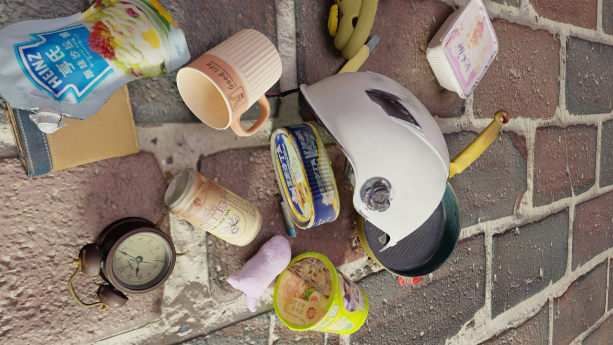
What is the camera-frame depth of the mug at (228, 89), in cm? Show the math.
Edge pixels: (192, 112), (279, 54)
Real size across the line of sight ≈ 13.0 cm
Size in the image = √((279 - 192)² + (112 - 54)²) = 105 px
Focal length ≈ 440 px
Depth = focal length × real size / size in the image = 440 × 13.0 / 105 = 54.5 cm
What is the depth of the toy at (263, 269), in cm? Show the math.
Edge pixels: (235, 289), (288, 240)
Real size across the line of sight ≈ 10.2 cm
Size in the image = √((288 - 235)² + (289 - 240)²) = 72 px
Depth = focal length × real size / size in the image = 440 × 10.2 / 72 = 62.3 cm
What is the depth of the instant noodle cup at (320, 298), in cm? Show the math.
Edge pixels: (272, 297), (367, 297)
Real size across the line of sight ≈ 14.3 cm
Size in the image = 367 - 272 = 95 px
Depth = focal length × real size / size in the image = 440 × 14.3 / 95 = 66.2 cm
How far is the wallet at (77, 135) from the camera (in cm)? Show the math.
Edge pixels: (15, 142), (133, 117)
Real size across the line of sight ≈ 12.7 cm
Size in the image = √((133 - 15)² + (142 - 117)²) = 121 px
Depth = focal length × real size / size in the image = 440 × 12.7 / 121 = 46.2 cm
